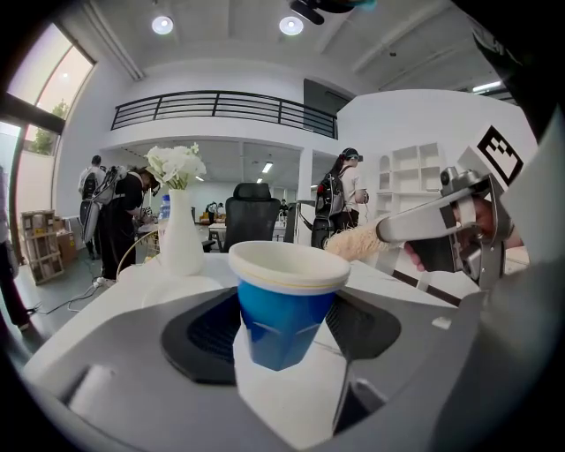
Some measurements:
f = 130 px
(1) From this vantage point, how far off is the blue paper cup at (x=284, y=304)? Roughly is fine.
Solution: roughly 2 in
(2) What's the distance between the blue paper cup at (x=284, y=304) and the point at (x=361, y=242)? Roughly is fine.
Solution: roughly 4 in
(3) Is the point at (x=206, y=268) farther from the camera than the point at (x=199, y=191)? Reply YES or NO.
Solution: NO
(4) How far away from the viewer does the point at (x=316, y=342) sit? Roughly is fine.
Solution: roughly 6 in
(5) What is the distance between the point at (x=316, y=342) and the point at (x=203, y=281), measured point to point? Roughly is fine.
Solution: roughly 10 in
